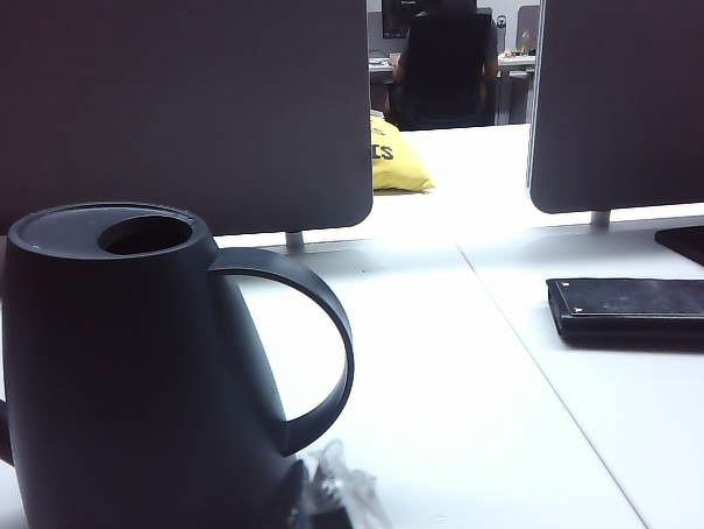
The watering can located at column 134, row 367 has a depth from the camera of 23 cm.
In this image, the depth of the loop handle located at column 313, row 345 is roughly 47 cm.
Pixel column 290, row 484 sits 32 cm from the camera.
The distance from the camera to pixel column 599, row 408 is 37 cm.
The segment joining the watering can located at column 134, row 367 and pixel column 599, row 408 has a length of 31 cm.
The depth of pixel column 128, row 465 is 24 cm.
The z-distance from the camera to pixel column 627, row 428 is 35 cm.
